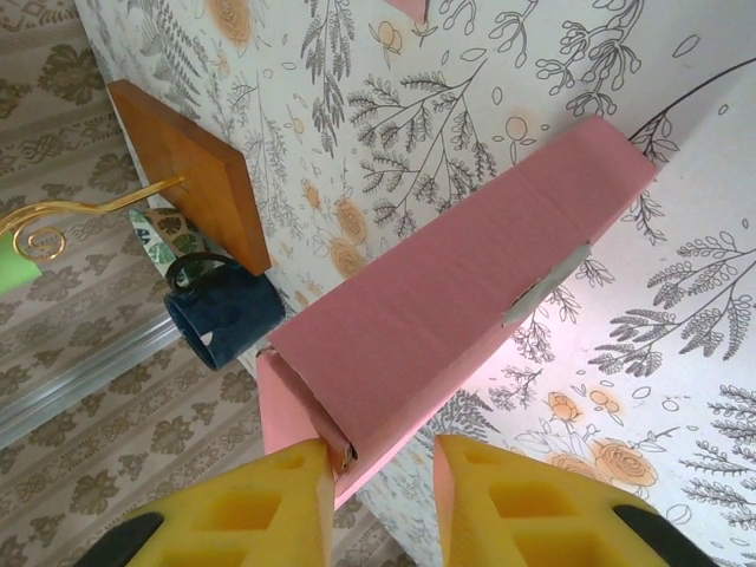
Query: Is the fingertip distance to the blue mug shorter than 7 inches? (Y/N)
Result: N.
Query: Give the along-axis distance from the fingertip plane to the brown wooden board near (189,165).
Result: About 13.2 inches.
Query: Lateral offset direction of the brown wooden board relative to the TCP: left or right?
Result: Left.
